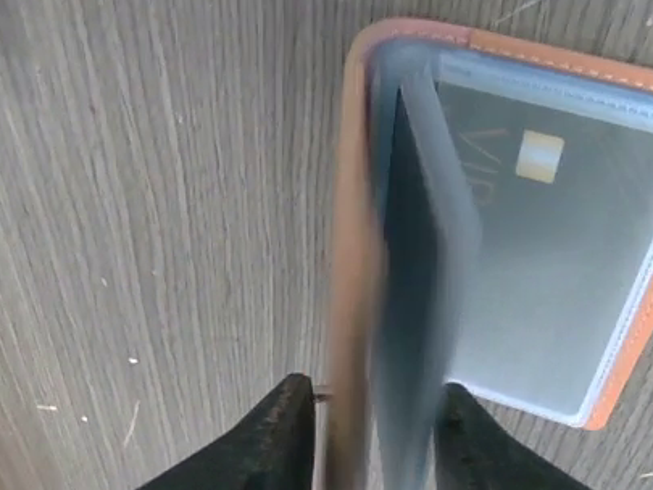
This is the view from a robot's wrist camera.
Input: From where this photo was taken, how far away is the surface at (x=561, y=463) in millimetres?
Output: 213 millimetres
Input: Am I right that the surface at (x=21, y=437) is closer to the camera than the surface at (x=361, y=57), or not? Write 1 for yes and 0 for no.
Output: 0
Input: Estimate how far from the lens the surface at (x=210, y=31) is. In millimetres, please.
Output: 167 millimetres
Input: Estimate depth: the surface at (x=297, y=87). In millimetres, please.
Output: 168 millimetres
